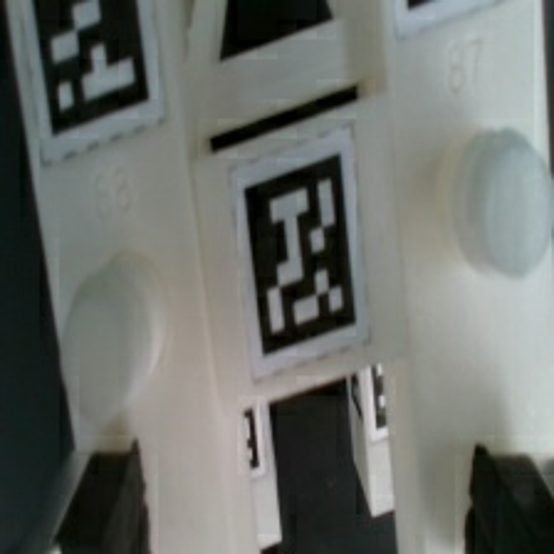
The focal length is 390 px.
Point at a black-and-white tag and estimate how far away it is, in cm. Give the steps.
Position in the image: (298, 213)
Endpoints: (241, 258), (356, 246)
Size in pixels = sqrt((356 - 241)^2 + (258 - 246)^2) = 116 px
True size: about 2.5 cm
Depth = focal length * true size / size in pixels = 390 * 2.5 / 116 = 8.4 cm
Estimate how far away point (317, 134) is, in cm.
8.0
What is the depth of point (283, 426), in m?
0.203
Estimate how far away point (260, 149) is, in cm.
8.1
